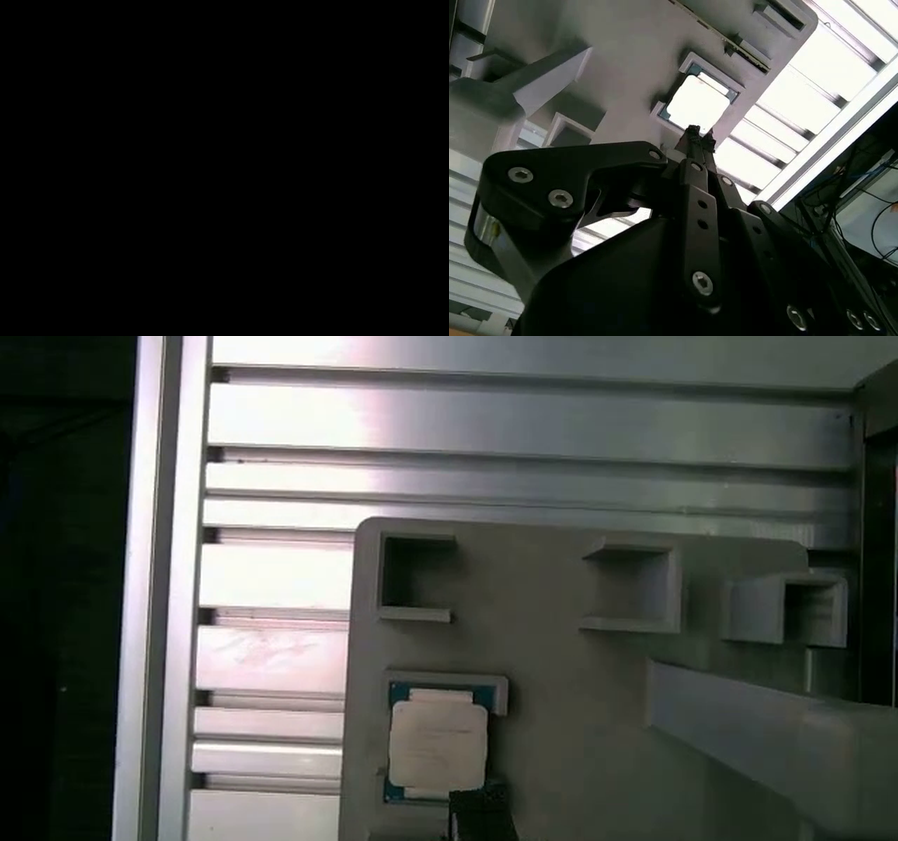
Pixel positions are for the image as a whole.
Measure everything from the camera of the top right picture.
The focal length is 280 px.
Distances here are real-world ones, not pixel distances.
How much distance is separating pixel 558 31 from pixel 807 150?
0.25 meters

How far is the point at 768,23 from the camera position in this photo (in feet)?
0.70

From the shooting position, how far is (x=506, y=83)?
12.6cm

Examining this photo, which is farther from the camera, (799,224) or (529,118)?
(799,224)

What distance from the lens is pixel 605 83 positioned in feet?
0.79

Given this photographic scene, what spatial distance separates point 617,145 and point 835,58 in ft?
0.72

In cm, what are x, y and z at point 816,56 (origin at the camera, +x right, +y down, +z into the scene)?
(12.1, -9.3, 23.3)

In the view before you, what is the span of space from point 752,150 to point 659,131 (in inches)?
3.80

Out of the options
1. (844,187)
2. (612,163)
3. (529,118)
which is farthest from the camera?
(844,187)

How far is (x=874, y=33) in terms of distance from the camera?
22.3 centimetres

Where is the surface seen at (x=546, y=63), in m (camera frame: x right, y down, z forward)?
(-0.075, -0.061, 0.163)

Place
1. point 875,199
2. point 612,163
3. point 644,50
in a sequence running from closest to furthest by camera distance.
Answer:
point 612,163
point 644,50
point 875,199

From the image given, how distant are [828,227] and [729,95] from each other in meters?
0.99

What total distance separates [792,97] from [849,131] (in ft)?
0.23

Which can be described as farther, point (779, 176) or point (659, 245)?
point (779, 176)

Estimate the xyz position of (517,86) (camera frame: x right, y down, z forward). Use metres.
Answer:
(-0.072, -0.038, 0.129)

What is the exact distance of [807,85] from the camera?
0.25m

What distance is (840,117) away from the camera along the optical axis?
26.2cm

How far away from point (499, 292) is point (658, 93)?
0.40 m

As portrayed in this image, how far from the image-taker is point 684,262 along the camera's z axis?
6.7 cm

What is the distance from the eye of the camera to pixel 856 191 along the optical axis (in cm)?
116.8

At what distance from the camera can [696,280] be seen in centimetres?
6.4
